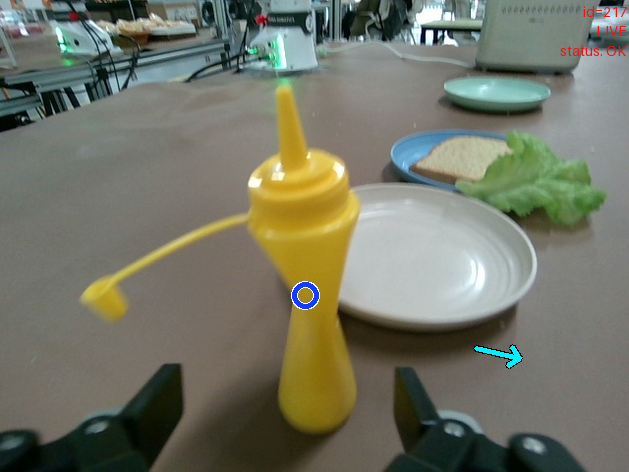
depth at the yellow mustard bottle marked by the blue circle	0.157 meters
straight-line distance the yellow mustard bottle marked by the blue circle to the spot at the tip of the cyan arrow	0.174 meters
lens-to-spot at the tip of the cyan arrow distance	0.248 meters
